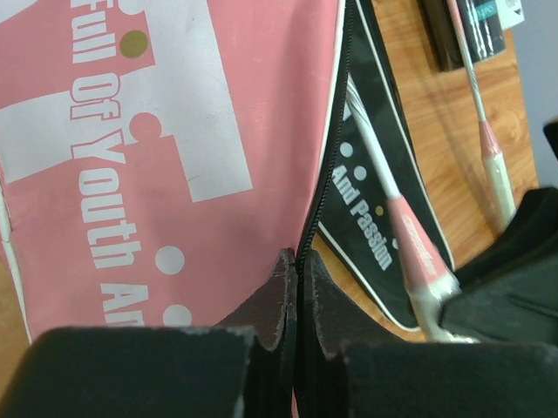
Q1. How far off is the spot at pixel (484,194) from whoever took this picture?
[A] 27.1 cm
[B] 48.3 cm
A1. B

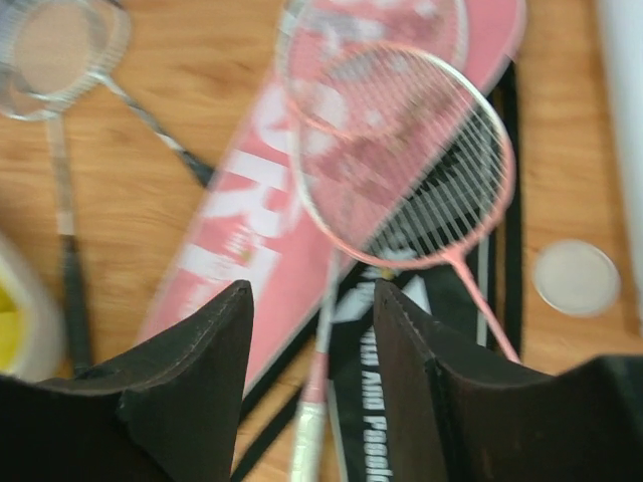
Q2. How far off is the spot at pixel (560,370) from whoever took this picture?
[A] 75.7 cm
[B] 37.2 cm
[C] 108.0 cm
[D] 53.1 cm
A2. B

